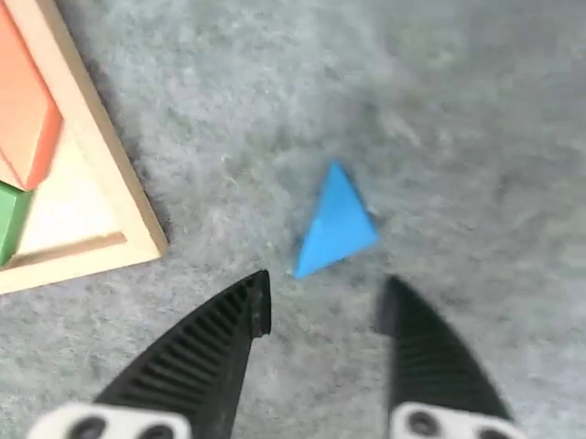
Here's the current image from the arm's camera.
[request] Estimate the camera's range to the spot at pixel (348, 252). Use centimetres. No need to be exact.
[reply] 16
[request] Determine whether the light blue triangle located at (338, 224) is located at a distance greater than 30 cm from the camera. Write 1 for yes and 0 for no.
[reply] 0
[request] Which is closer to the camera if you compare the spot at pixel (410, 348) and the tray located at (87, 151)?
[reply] spot at pixel (410, 348)
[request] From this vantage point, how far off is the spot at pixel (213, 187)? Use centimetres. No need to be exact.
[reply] 16
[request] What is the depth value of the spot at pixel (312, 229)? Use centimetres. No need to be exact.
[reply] 16
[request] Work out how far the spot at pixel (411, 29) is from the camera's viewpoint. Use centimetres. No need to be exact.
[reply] 13
